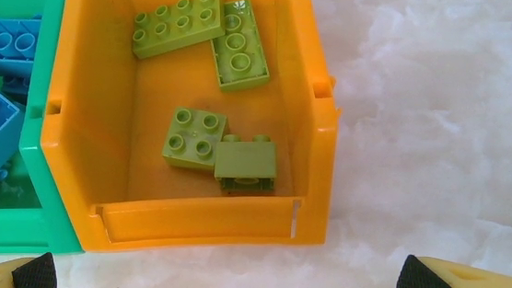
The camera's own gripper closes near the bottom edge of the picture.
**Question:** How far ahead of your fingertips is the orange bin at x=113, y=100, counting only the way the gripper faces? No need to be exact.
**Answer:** Ignoring sideways offset, the orange bin is ahead of the fingertips along the approach axis by 0.13m.

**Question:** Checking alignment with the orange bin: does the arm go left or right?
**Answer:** Relative to my fingers, the orange bin is on my left.

